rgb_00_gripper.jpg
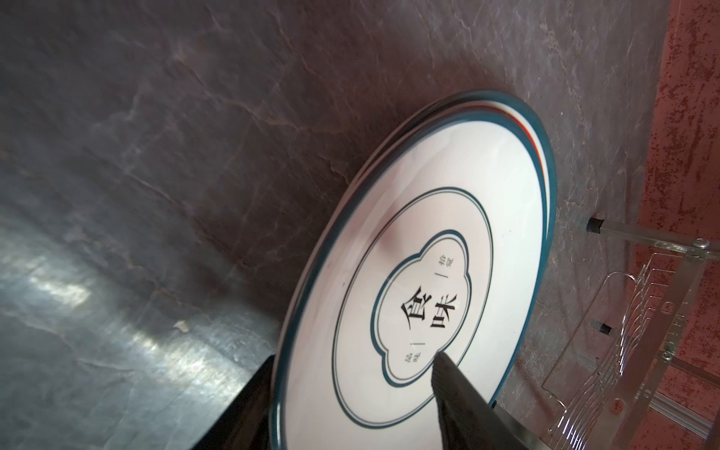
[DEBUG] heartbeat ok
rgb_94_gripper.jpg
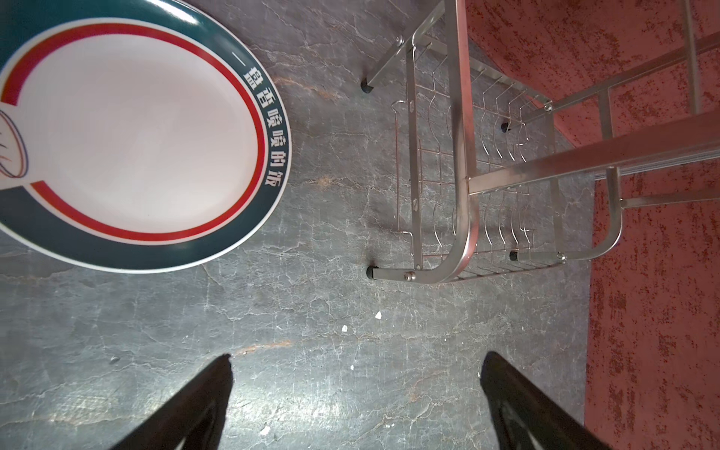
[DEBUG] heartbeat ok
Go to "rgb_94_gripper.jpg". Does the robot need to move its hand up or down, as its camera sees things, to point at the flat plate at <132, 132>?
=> up
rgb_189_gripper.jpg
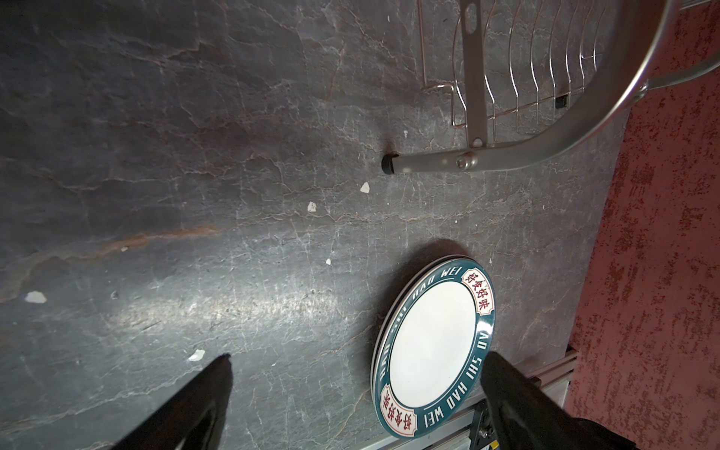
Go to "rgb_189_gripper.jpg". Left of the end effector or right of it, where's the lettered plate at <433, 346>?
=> right
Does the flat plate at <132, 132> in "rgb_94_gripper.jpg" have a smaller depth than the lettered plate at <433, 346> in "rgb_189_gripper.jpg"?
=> yes
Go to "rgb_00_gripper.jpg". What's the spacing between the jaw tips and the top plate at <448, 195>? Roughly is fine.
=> 3 in
